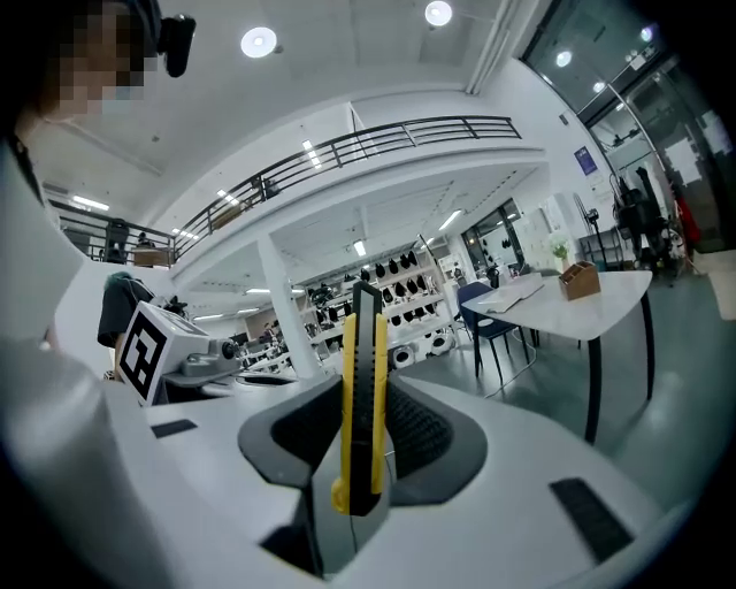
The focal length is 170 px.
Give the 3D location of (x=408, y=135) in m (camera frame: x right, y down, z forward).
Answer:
(0.689, -2.667, 2.328)

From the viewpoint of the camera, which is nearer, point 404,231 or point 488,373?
point 488,373

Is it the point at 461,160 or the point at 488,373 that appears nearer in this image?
the point at 488,373

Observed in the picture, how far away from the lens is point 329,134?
2.66 m

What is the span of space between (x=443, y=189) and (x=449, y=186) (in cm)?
13.0

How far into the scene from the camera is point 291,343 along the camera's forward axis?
2193 millimetres

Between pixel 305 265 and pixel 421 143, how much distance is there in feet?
14.03

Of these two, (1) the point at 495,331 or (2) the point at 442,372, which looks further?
(2) the point at 442,372

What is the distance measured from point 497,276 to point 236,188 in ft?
15.73

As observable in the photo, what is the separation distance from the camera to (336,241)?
165.17 inches

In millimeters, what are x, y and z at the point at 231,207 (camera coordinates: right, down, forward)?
(-2594, -1572, 2578)

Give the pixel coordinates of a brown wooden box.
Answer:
(580, 280)

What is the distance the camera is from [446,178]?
91.40 inches

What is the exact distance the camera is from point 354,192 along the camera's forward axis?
2206mm

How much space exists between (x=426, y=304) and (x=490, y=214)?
4.93 m

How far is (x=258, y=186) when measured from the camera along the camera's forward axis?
2.51 metres

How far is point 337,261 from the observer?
5.25 metres

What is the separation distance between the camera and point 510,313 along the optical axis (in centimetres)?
73.1
